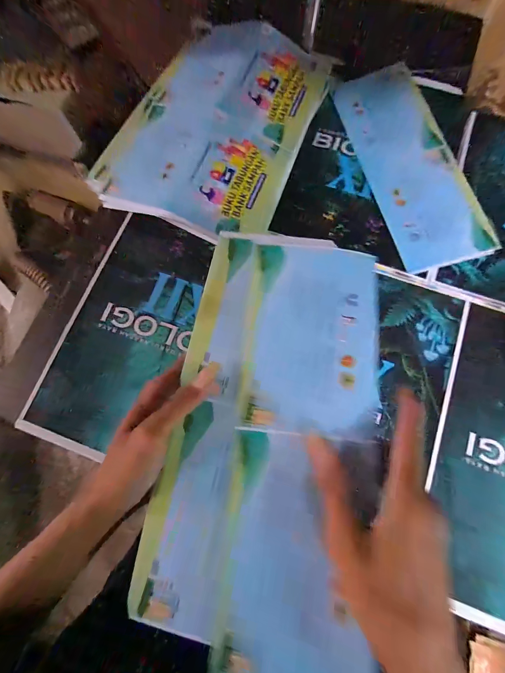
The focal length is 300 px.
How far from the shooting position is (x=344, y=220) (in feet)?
1.29

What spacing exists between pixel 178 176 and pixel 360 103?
27.7 cm

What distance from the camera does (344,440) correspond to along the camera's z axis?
0.22 m

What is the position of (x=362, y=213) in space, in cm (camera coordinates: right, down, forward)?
(14.2, -16.0, 39.4)

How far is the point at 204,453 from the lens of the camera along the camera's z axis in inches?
8.98

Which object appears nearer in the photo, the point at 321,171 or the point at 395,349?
the point at 395,349

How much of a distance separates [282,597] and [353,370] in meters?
0.16

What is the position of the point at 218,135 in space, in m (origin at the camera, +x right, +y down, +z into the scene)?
(-0.043, -0.253, 0.381)

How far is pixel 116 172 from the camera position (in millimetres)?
389

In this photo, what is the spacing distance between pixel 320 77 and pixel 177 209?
0.29 metres

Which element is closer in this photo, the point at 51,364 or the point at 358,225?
the point at 51,364

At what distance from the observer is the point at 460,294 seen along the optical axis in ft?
1.20

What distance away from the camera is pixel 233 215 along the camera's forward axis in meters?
0.37

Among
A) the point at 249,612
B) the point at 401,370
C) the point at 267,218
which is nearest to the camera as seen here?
the point at 249,612

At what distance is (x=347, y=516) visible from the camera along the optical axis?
203mm

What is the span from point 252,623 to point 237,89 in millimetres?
551

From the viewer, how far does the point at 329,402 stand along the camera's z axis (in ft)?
0.75

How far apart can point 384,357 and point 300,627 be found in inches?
10.04

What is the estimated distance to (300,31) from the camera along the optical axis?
414 millimetres

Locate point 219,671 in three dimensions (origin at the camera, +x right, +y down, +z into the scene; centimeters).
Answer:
(-2.1, 21.0, 19.1)

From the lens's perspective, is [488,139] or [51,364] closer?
[51,364]

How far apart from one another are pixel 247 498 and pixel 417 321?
0.28 m

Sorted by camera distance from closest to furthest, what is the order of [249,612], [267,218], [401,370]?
[249,612], [401,370], [267,218]
